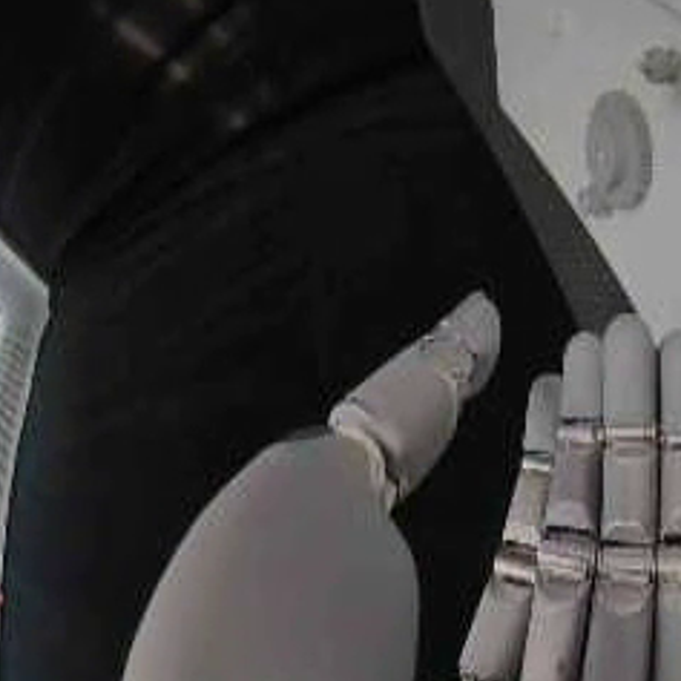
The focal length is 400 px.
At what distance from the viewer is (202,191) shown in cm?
154.5

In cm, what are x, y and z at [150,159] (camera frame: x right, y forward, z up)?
(-75.2, 146.2, 58.7)

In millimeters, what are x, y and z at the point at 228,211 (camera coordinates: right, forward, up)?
(-399, 1378, 371)

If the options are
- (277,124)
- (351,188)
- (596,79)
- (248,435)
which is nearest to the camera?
(596,79)

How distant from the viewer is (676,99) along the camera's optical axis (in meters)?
0.14

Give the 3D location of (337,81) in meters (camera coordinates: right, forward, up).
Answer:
(-0.044, 1.384, 0.767)

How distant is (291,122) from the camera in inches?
57.55

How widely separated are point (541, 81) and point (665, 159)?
17.9cm

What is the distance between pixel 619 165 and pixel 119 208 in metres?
1.78

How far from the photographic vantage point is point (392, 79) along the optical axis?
1.36 metres

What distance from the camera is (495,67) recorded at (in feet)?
1.39

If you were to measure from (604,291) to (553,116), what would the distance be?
0.14m

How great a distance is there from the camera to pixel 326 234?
3.572 feet

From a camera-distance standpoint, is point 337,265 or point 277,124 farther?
point 277,124

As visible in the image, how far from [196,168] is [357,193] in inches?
30.12

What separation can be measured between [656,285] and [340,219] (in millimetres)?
948

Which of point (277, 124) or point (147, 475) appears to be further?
point (277, 124)

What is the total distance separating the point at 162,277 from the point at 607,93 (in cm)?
140.9

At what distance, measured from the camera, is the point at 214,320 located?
110.9 centimetres

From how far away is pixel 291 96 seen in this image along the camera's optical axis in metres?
1.40

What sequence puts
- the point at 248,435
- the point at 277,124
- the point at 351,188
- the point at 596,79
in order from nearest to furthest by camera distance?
the point at 596,79 → the point at 248,435 → the point at 351,188 → the point at 277,124

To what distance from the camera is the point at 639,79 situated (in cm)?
16.7

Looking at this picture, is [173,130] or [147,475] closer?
[147,475]
